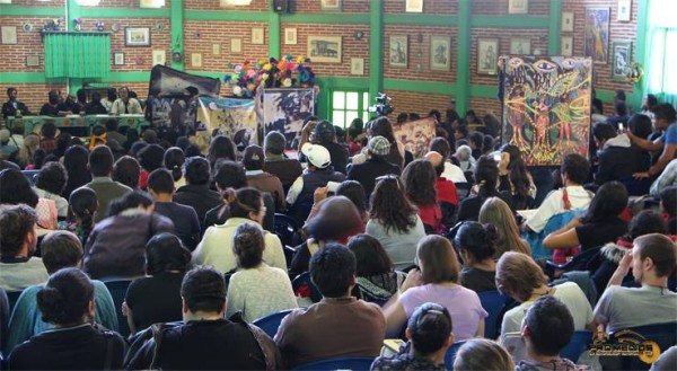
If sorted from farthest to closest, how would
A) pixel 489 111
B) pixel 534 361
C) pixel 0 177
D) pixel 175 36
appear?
pixel 175 36
pixel 489 111
pixel 0 177
pixel 534 361

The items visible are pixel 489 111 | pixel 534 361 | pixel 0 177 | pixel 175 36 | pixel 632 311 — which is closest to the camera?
pixel 534 361

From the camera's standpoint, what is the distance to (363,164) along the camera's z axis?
888 centimetres

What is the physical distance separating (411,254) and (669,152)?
433 centimetres

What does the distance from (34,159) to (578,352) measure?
726 centimetres

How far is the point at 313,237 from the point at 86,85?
15.6 m

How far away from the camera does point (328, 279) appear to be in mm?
4832

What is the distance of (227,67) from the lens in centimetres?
2175

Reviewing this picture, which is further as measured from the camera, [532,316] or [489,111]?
[489,111]

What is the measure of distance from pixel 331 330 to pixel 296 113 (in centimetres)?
923

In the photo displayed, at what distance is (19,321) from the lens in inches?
201

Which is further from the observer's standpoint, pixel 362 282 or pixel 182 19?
pixel 182 19

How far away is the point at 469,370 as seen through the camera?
3711mm

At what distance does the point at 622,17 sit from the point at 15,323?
1247 cm

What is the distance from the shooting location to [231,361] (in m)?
4.41

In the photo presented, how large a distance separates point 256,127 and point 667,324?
8.94m

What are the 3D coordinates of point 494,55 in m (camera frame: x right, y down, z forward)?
(2.76, -2.29, 18.20)

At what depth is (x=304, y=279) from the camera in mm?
6203

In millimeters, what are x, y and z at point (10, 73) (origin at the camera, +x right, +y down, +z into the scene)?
(-6609, -2252, 20766)

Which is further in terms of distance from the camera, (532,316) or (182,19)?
(182,19)

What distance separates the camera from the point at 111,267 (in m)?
6.29

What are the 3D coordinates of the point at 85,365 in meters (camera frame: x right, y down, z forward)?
(-1.08, 0.77, 4.37)

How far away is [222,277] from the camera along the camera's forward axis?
182 inches
